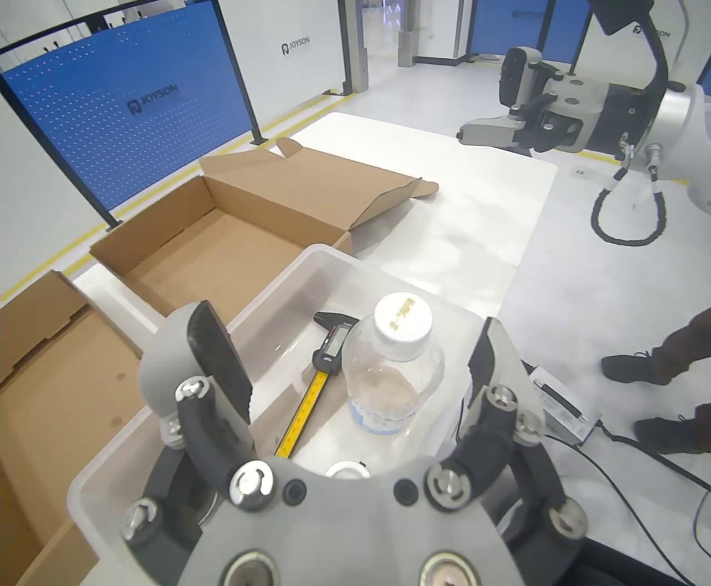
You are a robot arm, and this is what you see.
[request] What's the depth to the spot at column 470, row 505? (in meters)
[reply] About 0.056 meters.
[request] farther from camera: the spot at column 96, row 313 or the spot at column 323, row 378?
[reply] The spot at column 96, row 313.
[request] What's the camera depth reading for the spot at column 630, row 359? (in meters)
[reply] About 0.905 meters.
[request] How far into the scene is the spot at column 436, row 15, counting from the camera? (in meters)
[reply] About 3.069 meters.
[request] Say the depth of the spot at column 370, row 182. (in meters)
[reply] About 0.503 meters.
